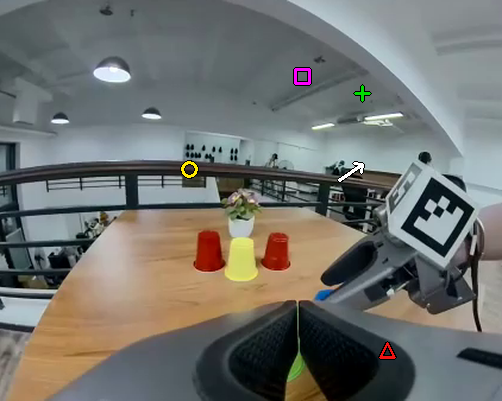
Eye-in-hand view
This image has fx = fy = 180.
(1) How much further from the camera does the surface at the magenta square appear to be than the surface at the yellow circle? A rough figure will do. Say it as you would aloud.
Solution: two hundred fifty-one centimetres
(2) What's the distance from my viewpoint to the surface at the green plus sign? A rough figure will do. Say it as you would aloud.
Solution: three hundred thirty-three centimetres
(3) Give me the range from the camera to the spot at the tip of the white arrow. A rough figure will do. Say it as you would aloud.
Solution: four hundred sixty-nine centimetres
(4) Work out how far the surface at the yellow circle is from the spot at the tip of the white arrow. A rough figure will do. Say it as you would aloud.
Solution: five hundred twenty-nine centimetres
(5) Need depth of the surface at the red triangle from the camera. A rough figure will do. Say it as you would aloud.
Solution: four centimetres
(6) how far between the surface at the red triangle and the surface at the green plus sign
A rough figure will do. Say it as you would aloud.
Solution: four hundred eighty-five centimetres
